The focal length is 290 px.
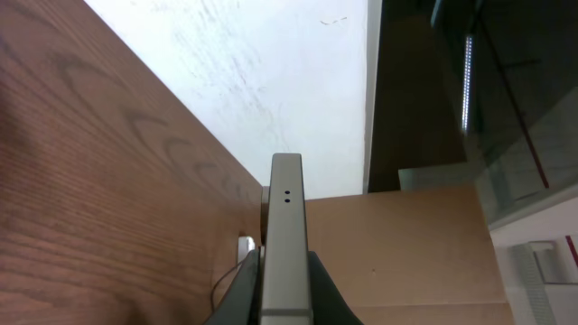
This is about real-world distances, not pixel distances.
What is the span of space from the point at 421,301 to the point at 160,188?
0.93 m

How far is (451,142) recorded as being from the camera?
116.2cm

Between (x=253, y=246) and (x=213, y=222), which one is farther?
(x=253, y=246)

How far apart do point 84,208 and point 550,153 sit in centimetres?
336.8

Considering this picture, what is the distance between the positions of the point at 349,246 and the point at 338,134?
22.38 inches

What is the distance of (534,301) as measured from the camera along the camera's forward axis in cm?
265.3

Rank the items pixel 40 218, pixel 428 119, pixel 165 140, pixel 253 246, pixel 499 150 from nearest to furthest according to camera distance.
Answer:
pixel 40 218 → pixel 165 140 → pixel 253 246 → pixel 428 119 → pixel 499 150

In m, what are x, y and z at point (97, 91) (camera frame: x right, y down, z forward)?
(-0.249, -0.092, 0.375)

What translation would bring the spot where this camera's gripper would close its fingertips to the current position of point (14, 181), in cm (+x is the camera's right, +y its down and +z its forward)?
(-25.6, -1.6, 17.4)

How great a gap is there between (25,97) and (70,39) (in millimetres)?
101

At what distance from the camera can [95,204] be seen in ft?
1.16

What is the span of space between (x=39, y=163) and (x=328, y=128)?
539mm

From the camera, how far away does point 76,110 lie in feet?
1.12

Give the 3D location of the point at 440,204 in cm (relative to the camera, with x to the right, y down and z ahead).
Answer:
(55.7, 15.6, 109.2)

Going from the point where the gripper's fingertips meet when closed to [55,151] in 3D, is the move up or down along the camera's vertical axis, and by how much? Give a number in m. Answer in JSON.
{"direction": "up", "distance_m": 0.046}

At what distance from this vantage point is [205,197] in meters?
0.64

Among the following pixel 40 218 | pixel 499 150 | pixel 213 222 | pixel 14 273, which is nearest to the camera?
pixel 14 273

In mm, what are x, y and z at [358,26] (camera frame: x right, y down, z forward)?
(98, -199, 426)

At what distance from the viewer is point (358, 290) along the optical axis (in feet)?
3.45

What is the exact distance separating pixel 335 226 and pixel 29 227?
39.72 inches

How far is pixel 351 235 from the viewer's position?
3.740 feet

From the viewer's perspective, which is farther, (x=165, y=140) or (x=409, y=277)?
(x=409, y=277)

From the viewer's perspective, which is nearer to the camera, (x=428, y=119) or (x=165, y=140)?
(x=165, y=140)

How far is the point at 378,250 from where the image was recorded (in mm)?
1091

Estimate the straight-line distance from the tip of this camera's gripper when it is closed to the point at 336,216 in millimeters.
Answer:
1123

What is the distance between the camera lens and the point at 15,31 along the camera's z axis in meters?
0.28

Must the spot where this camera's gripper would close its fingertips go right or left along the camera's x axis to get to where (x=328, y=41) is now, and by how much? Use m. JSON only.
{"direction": "right", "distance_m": 0.058}
